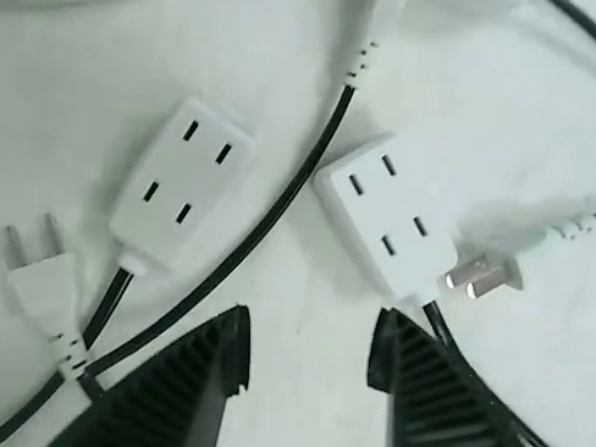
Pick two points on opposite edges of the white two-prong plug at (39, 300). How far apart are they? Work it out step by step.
Real span ≈ 1.9 cm
Edge pixels: (20, 303), (76, 295)
Apparent span = sqrt((76 - 20)^2 + (303 - 295)^2) = 57 px
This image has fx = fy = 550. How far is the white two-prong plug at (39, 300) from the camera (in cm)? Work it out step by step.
Distance = focal length * real span / apparent span = 550 * 1.9 / 57 = 18.3 cm
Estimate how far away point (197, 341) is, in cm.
11.9
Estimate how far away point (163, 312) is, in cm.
19.3
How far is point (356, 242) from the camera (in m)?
0.184
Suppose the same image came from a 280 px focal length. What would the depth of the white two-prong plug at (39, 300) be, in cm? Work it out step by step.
Distance = focal length * real span / apparent span = 280 * 1.9 / 57 = 9.3 cm
